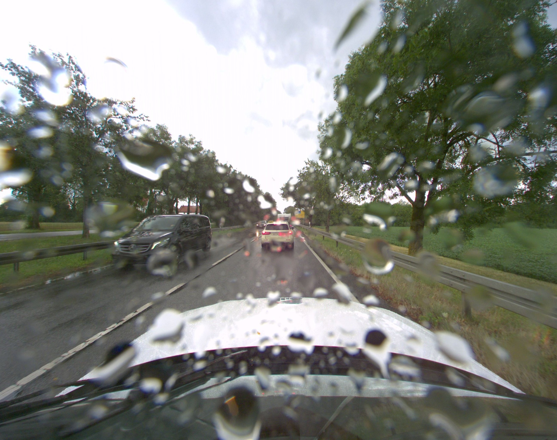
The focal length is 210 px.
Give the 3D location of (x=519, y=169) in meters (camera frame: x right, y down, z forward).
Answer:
(6.88, -1.42, 6.04)

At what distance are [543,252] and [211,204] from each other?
124ft

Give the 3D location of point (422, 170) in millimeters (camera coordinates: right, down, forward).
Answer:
(4611, -1570, 6877)

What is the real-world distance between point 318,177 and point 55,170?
75.8 feet

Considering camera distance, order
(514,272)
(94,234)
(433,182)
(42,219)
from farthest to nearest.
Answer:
(42,219) → (94,234) → (514,272) → (433,182)

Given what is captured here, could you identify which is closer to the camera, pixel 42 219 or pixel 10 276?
pixel 10 276

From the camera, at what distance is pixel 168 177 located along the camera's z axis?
2329cm

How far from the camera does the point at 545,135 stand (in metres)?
4.41

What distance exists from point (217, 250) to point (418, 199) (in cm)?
1001

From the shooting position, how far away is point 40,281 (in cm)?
555

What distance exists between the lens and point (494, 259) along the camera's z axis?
12.9 metres

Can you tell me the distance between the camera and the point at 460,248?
17.2 metres

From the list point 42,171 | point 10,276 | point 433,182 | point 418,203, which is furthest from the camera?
point 42,171

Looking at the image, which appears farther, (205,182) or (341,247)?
(205,182)

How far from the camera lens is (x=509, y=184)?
5164mm

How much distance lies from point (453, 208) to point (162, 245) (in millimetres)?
9080

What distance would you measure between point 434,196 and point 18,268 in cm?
1268

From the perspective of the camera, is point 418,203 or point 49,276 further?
point 418,203

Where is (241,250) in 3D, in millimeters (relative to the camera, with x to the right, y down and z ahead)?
(-2102, 1621, 10703)

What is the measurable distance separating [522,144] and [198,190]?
105ft

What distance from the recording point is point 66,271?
6356 mm

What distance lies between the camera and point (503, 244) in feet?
68.9

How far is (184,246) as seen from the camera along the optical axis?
7890 mm
